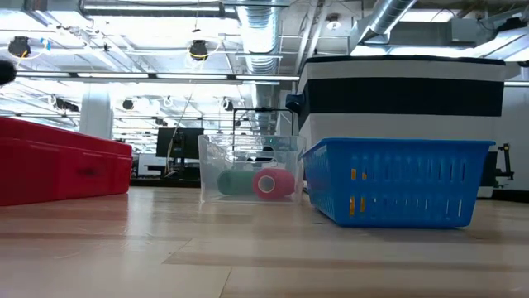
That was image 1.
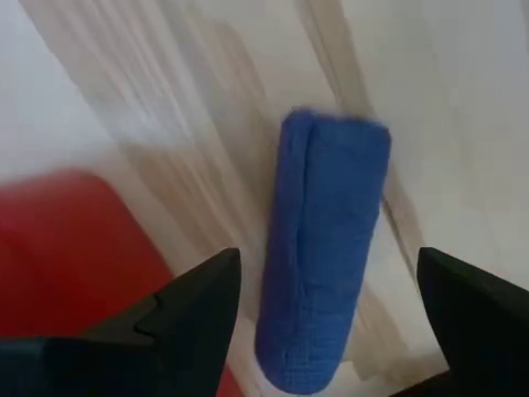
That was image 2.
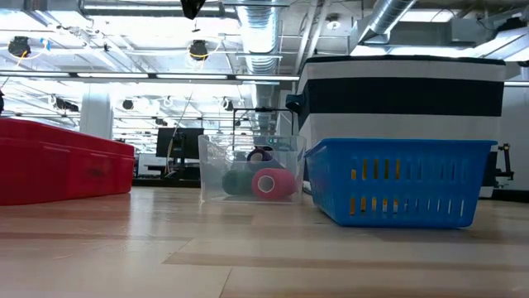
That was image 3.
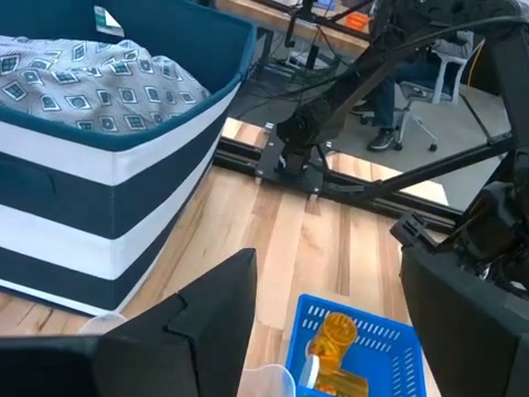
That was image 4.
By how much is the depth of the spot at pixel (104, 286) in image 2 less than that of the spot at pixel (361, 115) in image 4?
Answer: 2775 millimeters.
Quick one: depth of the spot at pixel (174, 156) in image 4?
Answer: Approximately 327 millimeters.
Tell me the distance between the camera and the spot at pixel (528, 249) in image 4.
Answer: Approximately 354 millimeters.
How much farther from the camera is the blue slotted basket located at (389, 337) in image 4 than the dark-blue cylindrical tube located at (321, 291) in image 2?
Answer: 296 millimeters.
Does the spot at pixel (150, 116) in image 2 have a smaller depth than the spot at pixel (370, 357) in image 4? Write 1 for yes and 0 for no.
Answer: 1
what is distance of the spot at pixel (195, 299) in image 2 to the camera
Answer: Approximately 73 millimeters.
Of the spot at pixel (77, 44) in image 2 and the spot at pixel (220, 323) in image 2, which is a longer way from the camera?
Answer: The spot at pixel (77, 44) in image 2.
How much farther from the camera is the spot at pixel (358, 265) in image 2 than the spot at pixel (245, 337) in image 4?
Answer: 43 millimeters.
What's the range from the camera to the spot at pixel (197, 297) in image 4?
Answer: Approximately 74 millimeters.
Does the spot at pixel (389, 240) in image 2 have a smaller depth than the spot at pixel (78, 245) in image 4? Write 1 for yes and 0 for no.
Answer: 1
